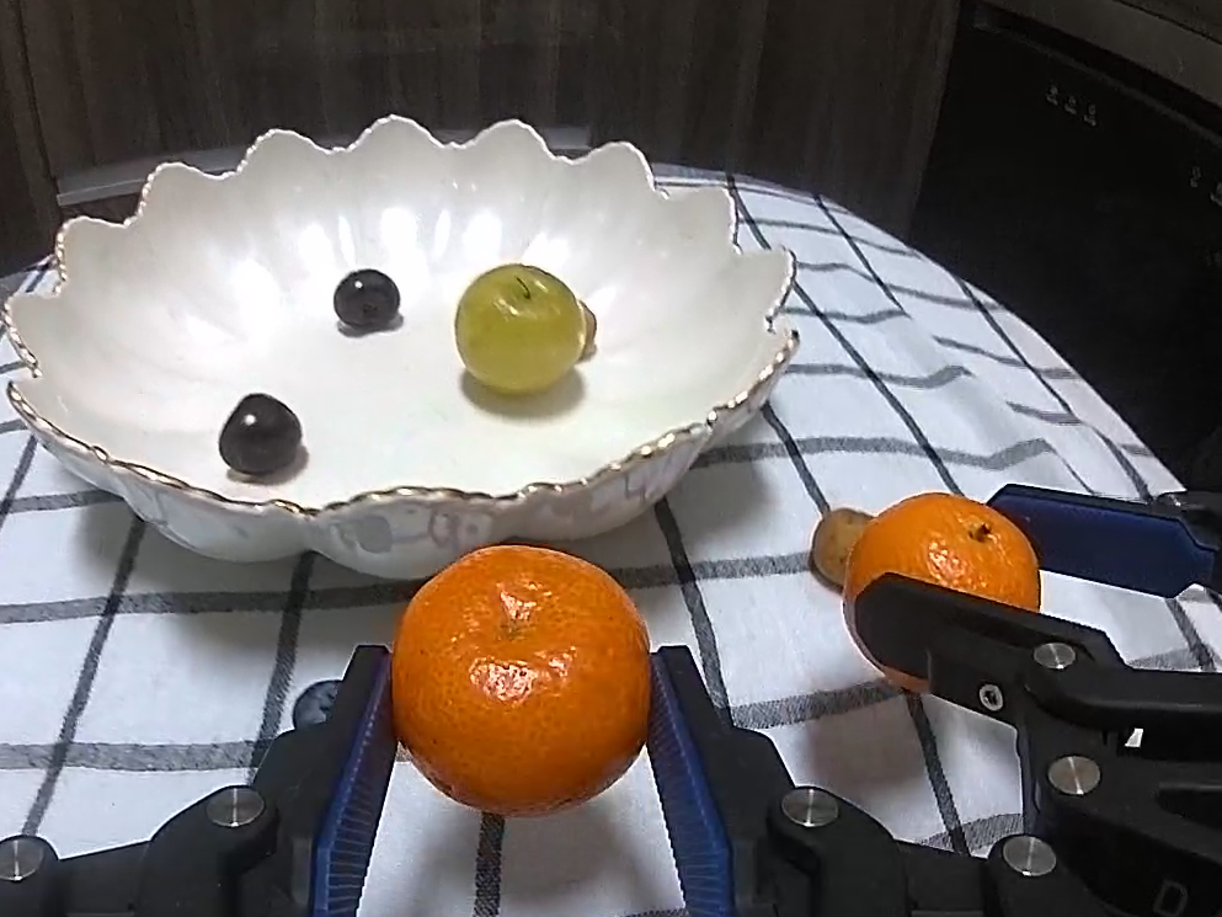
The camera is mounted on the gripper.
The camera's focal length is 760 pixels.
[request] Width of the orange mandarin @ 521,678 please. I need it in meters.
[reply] 0.039 meters
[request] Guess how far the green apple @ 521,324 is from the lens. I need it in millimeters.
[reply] 261 millimeters
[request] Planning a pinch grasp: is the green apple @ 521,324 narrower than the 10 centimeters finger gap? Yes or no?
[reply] yes
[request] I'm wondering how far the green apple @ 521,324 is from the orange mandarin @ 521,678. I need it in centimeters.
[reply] 17.6 centimeters
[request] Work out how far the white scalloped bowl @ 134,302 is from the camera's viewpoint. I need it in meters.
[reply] 0.287 meters
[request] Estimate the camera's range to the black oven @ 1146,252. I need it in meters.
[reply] 0.457 meters
